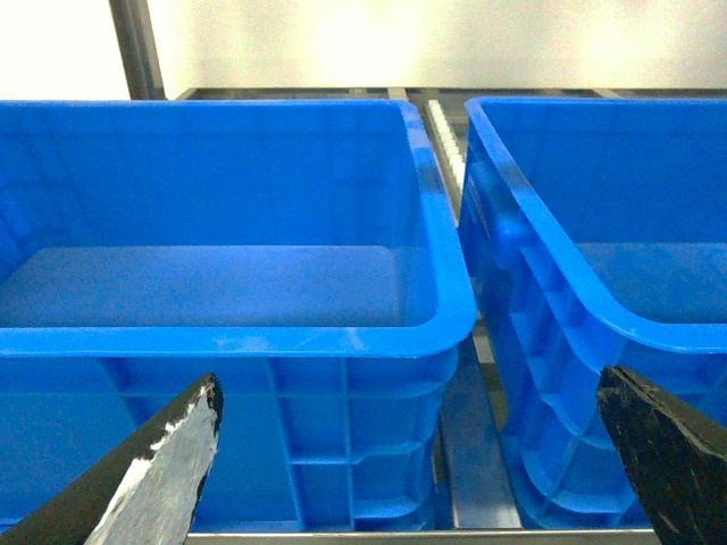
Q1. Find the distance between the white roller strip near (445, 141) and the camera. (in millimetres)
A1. roughly 766 millimetres

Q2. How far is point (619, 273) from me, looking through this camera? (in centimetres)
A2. roughly 47 centimetres

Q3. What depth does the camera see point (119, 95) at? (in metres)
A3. roughly 0.82 metres

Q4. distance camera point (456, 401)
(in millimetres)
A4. roughly 324 millimetres

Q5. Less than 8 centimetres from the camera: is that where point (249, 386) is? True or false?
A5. false

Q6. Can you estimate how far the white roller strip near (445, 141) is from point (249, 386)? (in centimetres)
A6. roughly 67 centimetres

